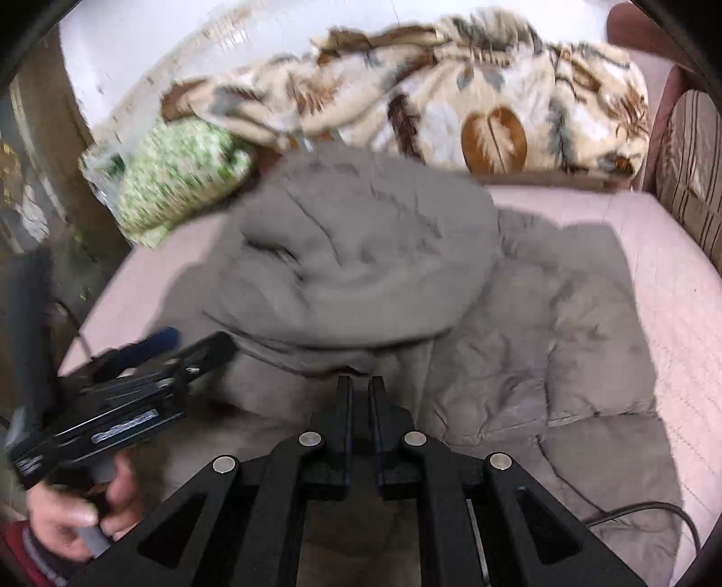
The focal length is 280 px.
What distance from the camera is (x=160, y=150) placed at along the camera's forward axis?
1.384ft

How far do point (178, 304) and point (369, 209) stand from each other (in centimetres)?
21.5

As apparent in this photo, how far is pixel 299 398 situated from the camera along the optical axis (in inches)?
6.23

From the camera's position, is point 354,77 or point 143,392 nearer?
point 143,392

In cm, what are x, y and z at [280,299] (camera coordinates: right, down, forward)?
(-4.7, -0.7, 16.8)

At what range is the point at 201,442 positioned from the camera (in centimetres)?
17.5

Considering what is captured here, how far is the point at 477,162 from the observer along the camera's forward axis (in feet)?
1.189

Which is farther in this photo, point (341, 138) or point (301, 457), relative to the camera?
point (341, 138)

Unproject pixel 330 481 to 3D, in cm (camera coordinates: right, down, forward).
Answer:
(-0.7, 4.5, 6.4)

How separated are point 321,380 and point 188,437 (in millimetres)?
132

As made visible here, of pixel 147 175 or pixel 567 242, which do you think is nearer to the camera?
pixel 567 242

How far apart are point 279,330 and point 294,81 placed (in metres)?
0.498

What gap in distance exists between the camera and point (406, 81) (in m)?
0.335

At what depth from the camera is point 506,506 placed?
1.80 inches

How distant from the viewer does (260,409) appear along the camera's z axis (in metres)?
0.160

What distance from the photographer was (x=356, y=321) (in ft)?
0.507

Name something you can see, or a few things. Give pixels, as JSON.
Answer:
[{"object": "black cable", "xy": [653, 505]}]

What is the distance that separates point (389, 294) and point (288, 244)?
80 millimetres
